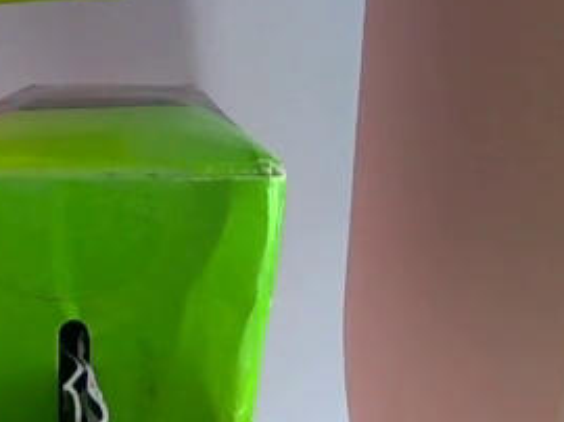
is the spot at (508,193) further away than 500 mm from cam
No.
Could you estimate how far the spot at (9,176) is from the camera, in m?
0.092 m, roughly.
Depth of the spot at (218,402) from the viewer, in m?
0.103 m from the camera.
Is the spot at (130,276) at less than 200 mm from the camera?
Yes.
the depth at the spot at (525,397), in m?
Somewhere near 0.228 m.
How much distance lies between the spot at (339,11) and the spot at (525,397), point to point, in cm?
That's roughly 23.3 cm.
